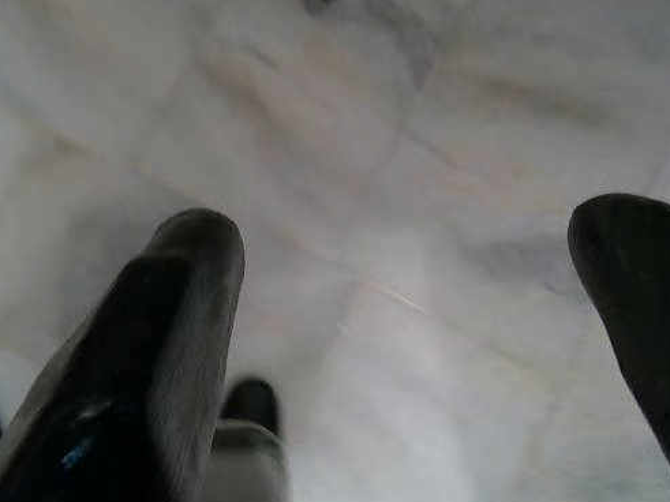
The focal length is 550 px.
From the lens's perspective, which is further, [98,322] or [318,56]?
[318,56]

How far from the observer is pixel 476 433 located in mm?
660

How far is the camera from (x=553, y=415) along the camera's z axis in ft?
2.188

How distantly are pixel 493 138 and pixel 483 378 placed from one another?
0.300 m

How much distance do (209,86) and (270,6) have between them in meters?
0.135

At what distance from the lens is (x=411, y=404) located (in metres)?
0.658

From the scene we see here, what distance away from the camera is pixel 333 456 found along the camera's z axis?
648 millimetres

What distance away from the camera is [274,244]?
668 mm

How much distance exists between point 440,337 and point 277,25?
1.458 ft

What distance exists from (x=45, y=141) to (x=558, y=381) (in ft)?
2.265

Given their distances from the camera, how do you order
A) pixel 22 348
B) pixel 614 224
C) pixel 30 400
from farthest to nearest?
pixel 22 348 > pixel 614 224 > pixel 30 400

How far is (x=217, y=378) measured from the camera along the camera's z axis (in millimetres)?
85

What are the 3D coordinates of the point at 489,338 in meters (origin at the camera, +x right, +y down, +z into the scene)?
(0.187, 0.106, 0.670)

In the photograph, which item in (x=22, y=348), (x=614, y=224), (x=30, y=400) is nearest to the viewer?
(x=30, y=400)

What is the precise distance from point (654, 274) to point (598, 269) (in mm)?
15

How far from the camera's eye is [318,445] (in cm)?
64.8

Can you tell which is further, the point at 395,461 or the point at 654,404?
the point at 395,461

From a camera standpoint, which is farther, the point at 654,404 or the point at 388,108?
the point at 388,108

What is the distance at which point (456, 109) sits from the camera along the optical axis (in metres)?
0.700

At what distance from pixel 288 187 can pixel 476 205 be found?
0.236 metres

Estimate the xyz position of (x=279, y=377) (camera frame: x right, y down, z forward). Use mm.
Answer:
(-65, 147, 652)

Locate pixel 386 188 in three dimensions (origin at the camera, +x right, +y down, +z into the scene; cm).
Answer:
(6.5, -7.7, 68.2)

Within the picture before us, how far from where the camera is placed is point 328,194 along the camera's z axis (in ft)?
2.224
